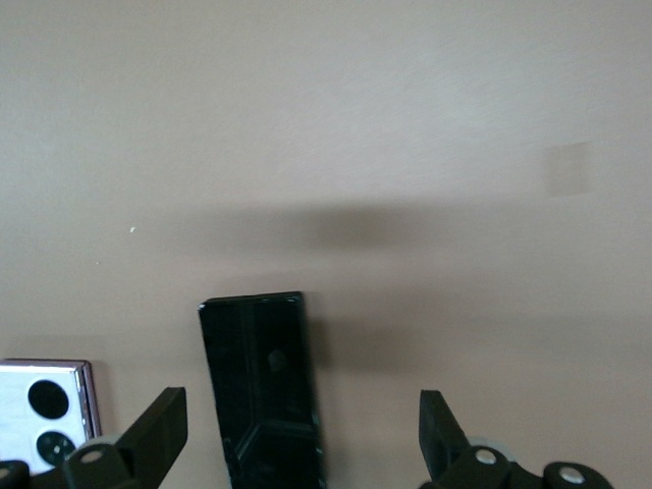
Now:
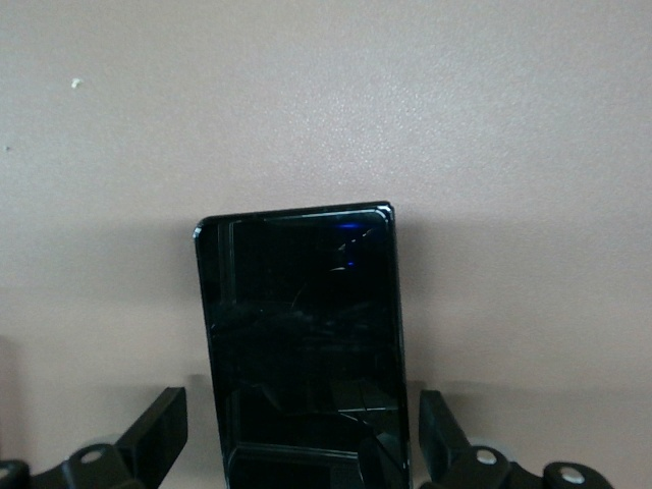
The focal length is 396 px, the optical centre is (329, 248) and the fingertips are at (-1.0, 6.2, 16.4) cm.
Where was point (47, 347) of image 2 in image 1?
[123, 366]
